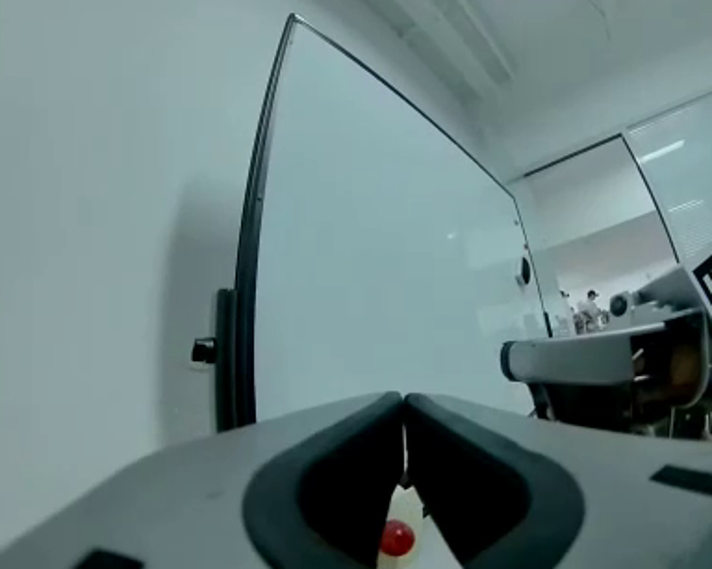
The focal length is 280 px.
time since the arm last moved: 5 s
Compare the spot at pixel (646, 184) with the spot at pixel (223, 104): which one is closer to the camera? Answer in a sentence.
For the spot at pixel (646, 184) versus the spot at pixel (223, 104), closer to the camera is the spot at pixel (223, 104).
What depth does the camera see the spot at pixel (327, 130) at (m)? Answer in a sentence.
The range from the camera to the spot at pixel (327, 130) is 0.360m.
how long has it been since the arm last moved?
it's been 5 seconds since the arm last moved.
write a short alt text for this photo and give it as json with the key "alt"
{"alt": "wide-angle view past dark gripper fingers toward a large whiteboard in a pale room"}
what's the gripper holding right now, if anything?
nothing that i can see
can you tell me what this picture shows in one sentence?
a gripper with two dark fingers points toward a big whiteboard by a pale wall, with a bit of a room and some windows off to the right.
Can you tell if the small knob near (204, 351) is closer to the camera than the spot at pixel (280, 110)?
Yep.
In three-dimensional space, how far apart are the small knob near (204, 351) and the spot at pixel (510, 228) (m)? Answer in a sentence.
In the real scene, the small knob near (204, 351) and the spot at pixel (510, 228) are separated by 0.939m, point to point.
